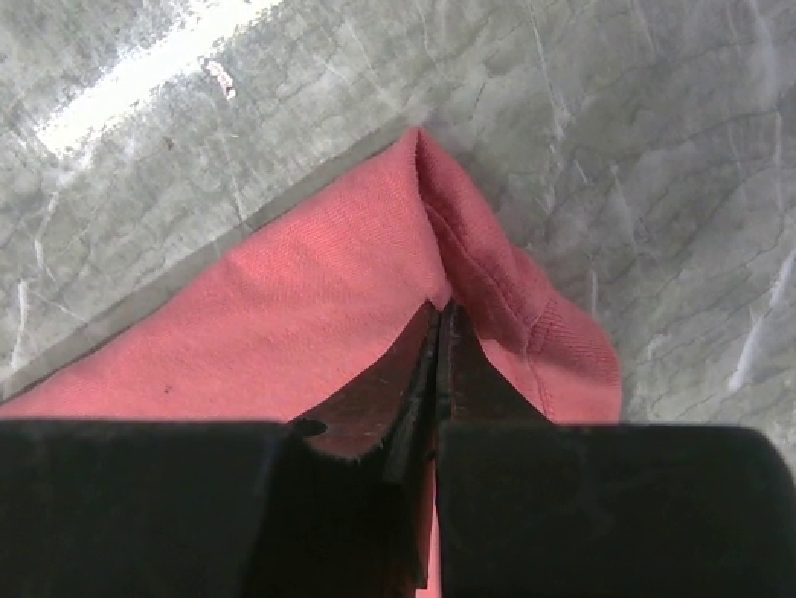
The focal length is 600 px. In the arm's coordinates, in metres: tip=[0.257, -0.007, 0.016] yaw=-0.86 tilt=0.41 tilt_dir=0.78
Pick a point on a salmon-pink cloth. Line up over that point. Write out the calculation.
Salmon-pink cloth: pixel (304, 302)
Where the gripper would land: (445, 300)
Gap right in the picture ~ -0.036 m
Gap up in the picture ~ 0.002 m
Picture right, in the arm's axes = (cos(yaw), sin(yaw)) = (cos(-0.86), sin(-0.86)) = (0.652, -0.758)
Picture up, in the arm's axes = (-sin(yaw), cos(yaw)) = (0.758, 0.652)
Move = gap right * picture right + gap up * picture up = -0.036 * (0.652, -0.758) + 0.002 * (0.758, 0.652) = (-0.022, 0.029) m
Goal = tip + move = (0.257, -0.007) + (-0.022, 0.029) = (0.235, 0.022) m
Distance to move = sqrt((-0.022)**2 + 0.029**2) = 0.036 m
Lined up before moving (within 0.02 m)? 0.036 >= 0.02, so no
